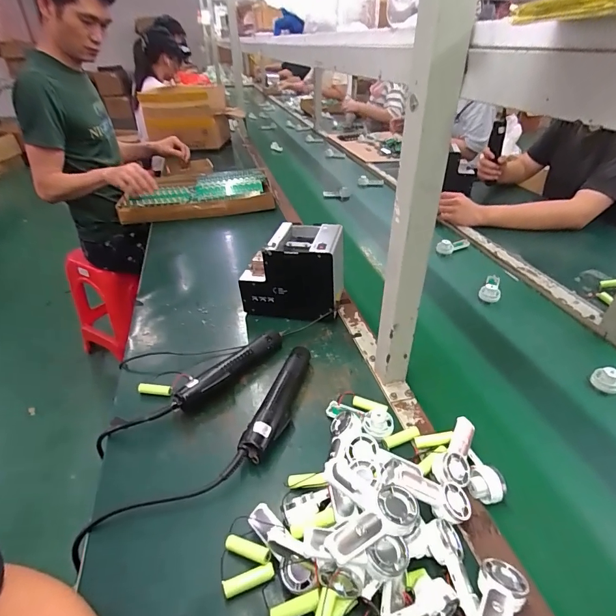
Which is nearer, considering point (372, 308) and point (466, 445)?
point (466, 445)

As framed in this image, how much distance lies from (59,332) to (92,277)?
2.909 ft

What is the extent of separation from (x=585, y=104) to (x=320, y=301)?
1.576ft

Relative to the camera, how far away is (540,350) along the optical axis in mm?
662

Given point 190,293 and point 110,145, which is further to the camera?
point 110,145

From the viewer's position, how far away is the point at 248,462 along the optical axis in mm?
481

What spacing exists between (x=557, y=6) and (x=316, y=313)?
0.53 meters

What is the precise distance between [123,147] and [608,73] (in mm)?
1494

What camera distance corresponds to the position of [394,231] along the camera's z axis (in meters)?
0.47

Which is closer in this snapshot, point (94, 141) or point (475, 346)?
point (475, 346)

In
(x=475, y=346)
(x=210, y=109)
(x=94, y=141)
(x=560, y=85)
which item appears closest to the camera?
(x=560, y=85)

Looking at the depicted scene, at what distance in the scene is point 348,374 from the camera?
61.3 centimetres

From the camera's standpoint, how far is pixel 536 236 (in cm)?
105.5

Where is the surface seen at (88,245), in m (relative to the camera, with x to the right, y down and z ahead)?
(-0.758, -0.217, 1.321)

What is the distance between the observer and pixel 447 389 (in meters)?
0.59

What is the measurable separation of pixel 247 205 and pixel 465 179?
737 mm

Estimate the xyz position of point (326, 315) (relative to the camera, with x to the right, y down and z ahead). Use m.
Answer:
(0.034, 0.014, 0.697)

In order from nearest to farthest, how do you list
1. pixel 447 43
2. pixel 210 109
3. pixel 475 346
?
pixel 447 43 < pixel 475 346 < pixel 210 109

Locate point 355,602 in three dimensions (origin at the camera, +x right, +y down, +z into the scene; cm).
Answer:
(4.3, 27.1, 35.1)

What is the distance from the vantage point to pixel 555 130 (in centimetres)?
130.9

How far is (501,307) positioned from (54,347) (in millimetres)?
2123

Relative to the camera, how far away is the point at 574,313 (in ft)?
2.44

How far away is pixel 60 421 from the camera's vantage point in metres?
1.49
